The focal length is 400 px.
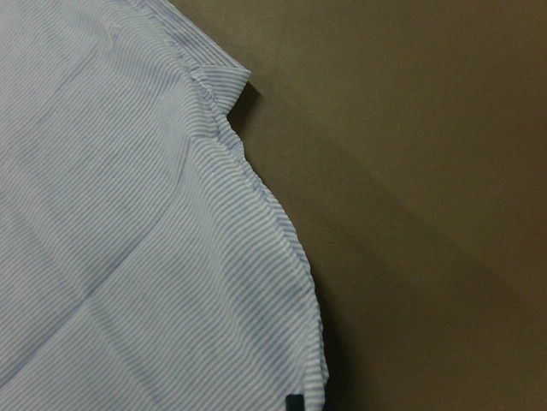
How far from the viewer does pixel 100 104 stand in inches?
9.49

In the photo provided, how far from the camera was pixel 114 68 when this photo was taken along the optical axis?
0.244 m

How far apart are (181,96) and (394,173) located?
0.410 ft

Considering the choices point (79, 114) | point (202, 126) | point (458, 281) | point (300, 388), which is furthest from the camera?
point (79, 114)

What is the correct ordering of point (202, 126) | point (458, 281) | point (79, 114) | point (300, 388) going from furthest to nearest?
point (79, 114), point (202, 126), point (458, 281), point (300, 388)

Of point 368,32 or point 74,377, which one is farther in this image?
point 368,32

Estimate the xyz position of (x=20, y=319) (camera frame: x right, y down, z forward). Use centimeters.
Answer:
(-14.1, 6.4, 21.7)

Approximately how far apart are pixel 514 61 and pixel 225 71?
15.7 centimetres

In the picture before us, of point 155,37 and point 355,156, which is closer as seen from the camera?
point 355,156

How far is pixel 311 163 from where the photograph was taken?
8.52 inches

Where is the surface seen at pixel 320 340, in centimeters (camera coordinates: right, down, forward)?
(1.9, 5.7, 16.6)

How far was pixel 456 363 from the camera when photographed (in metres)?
0.187

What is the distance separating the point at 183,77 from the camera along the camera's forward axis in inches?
8.98

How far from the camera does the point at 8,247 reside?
0.755ft

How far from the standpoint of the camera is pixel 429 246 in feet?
0.651

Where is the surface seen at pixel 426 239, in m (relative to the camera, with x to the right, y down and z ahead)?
(0.077, 0.018, 0.199)

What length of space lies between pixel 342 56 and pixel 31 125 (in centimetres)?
19.5

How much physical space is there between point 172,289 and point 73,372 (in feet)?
0.224

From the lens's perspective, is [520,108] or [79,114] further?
[79,114]

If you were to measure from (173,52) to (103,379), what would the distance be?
0.186 metres

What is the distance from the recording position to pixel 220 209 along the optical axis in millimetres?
191

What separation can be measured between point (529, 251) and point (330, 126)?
117 millimetres

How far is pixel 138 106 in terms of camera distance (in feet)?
0.772
